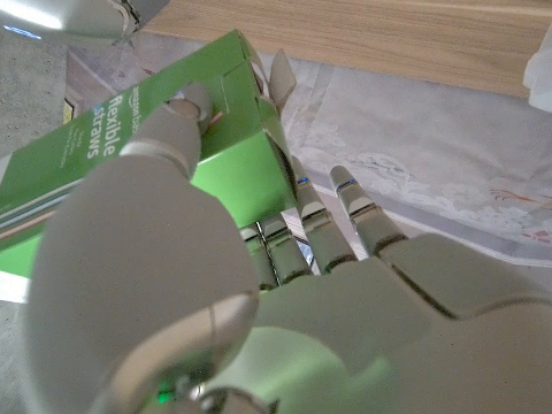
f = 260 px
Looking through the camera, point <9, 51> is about 64.3cm away.
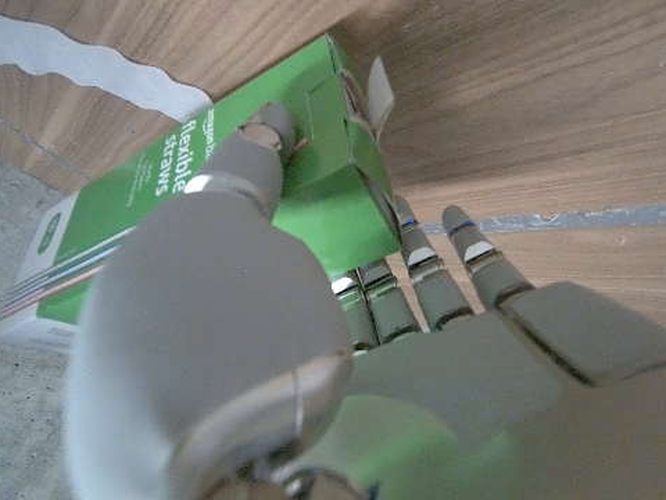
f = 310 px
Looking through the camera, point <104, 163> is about 47.7cm away.
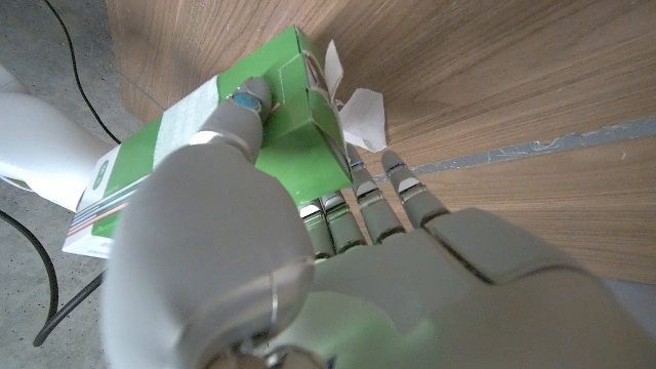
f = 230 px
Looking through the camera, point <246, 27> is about 28.2cm away.
